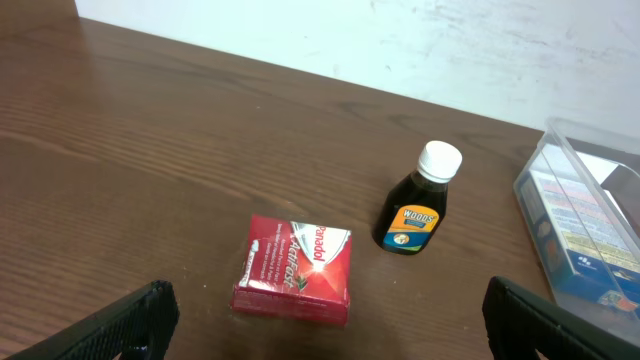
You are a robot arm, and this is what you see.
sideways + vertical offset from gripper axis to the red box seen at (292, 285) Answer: left: 0.8 inches, then down: 3.8 inches
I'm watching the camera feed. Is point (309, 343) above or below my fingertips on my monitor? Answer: below
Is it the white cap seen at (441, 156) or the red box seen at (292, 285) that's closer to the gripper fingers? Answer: the red box
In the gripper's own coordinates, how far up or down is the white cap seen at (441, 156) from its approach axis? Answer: down: 0.8 inches
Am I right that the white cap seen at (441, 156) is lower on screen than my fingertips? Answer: no
